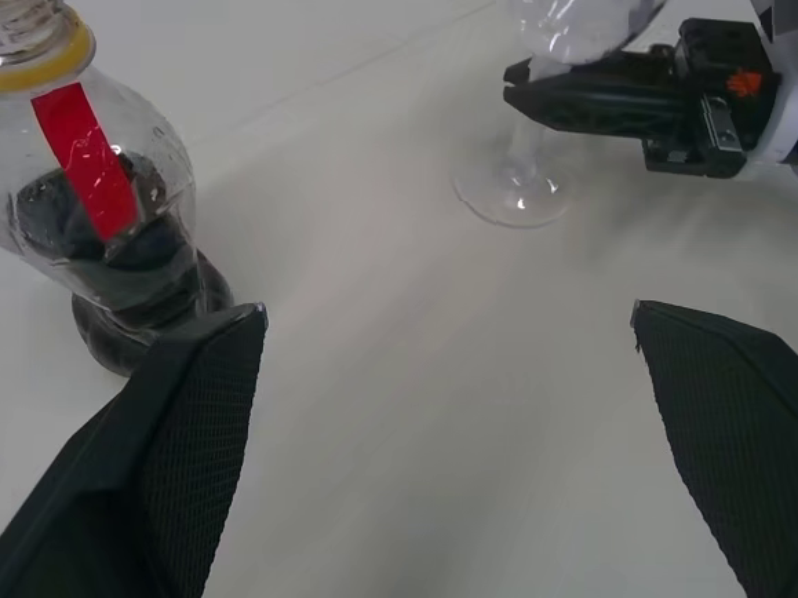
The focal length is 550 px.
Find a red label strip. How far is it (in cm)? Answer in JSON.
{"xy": [69, 123], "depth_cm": 12.4}
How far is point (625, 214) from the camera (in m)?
0.295
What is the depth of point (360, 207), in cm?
28.0
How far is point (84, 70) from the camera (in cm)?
12.7
